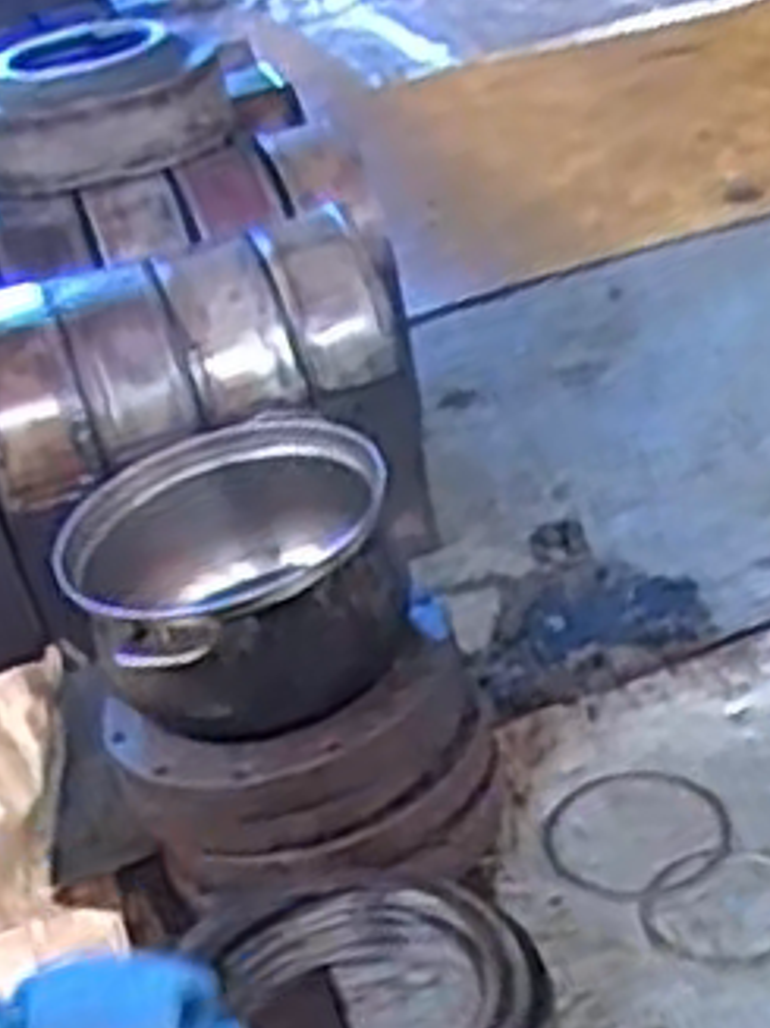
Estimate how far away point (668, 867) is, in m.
1.24
